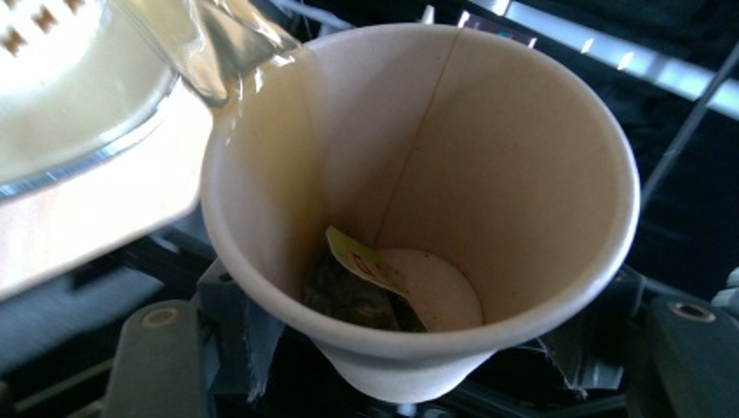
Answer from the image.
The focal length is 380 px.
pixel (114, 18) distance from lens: 123 mm
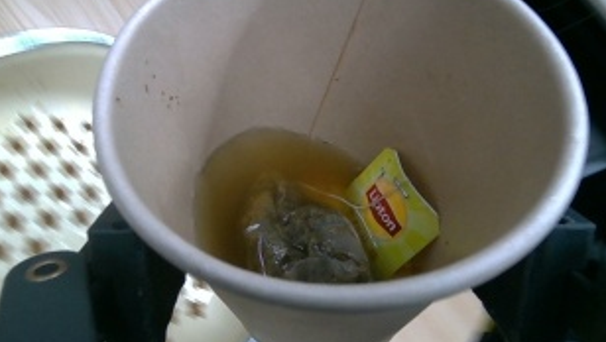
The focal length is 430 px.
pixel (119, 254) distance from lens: 66 mm
